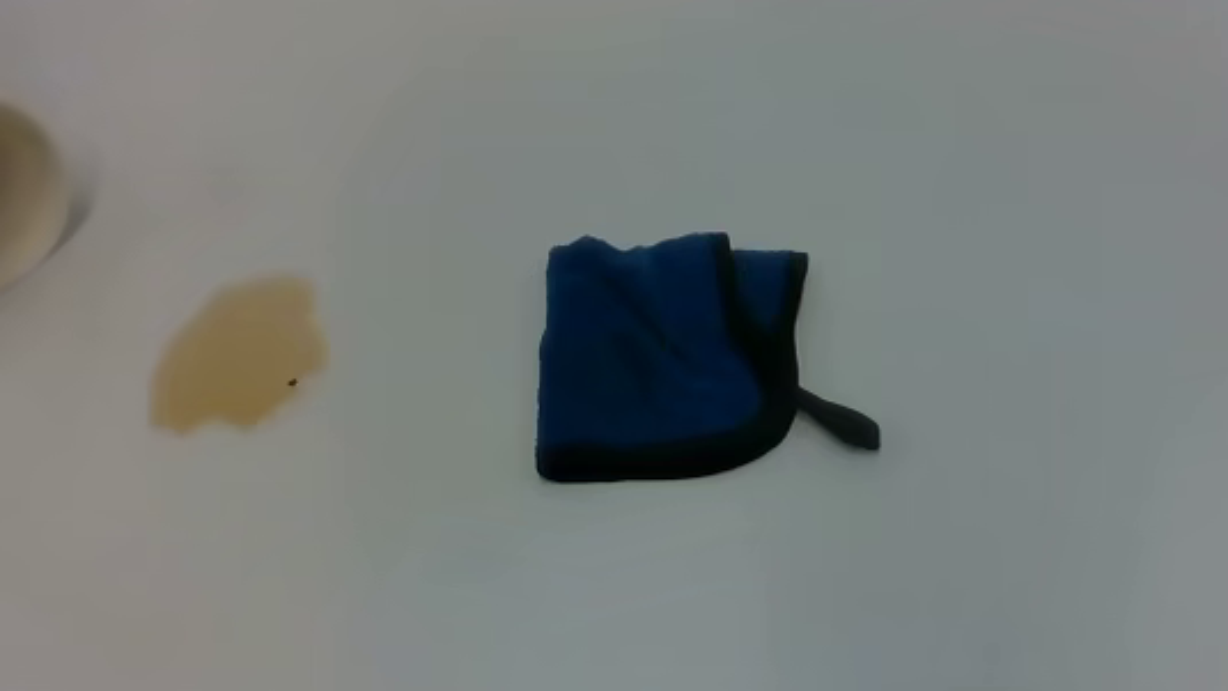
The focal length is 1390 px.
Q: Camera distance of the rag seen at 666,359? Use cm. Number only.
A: 57.8
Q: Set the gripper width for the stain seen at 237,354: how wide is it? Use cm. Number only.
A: 7.2
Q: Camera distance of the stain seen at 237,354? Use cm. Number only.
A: 59.9
